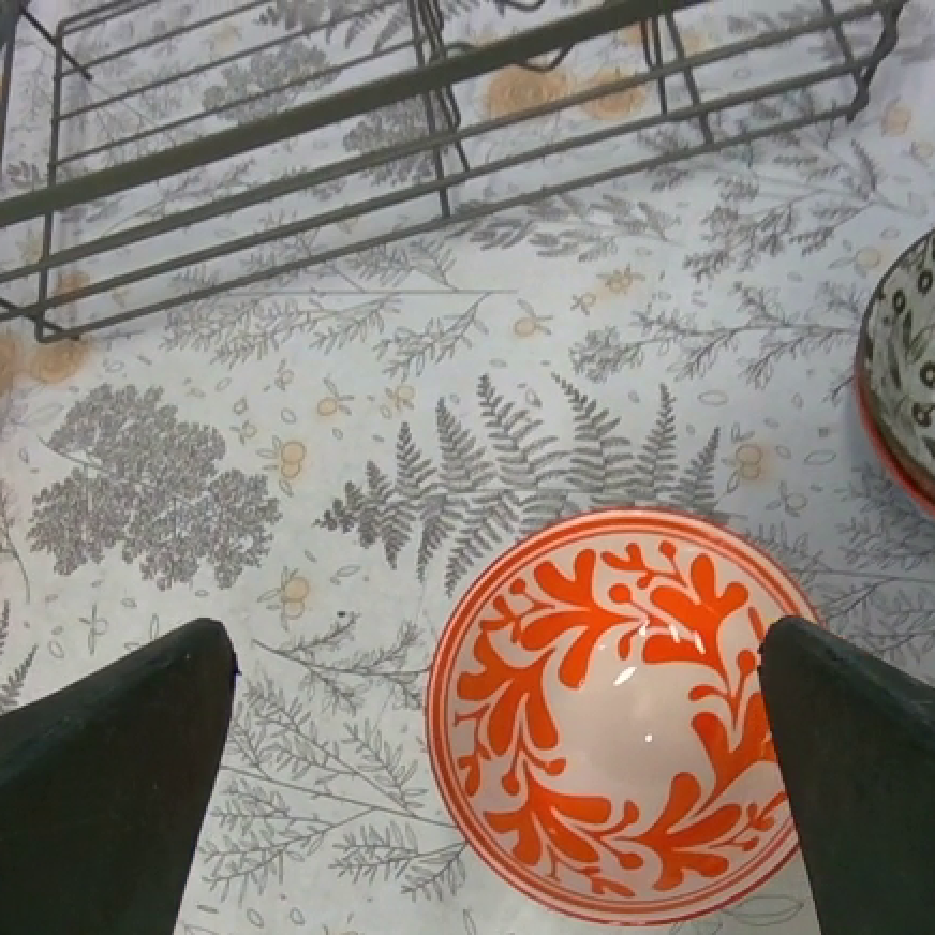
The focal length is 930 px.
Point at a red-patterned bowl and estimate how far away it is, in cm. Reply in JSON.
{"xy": [601, 755], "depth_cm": 29.6}
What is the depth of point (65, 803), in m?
0.093
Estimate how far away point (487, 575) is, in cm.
27.9
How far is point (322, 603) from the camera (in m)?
0.356
